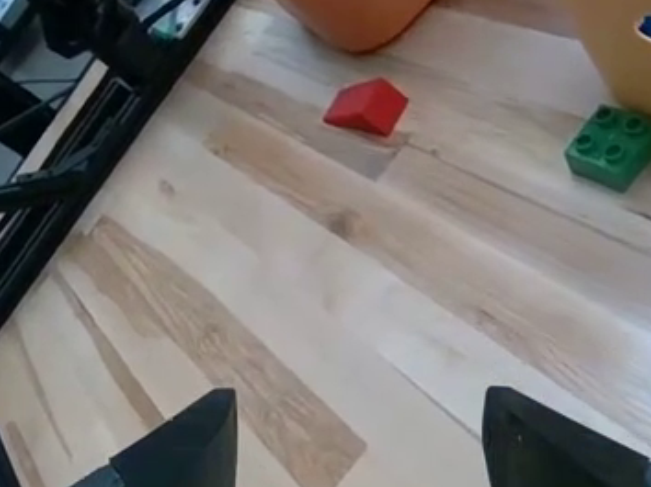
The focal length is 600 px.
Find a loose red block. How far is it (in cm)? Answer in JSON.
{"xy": [365, 105], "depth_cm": 41.0}
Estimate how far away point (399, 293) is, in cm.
36.1
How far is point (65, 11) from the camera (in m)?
0.503
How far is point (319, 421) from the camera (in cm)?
36.2
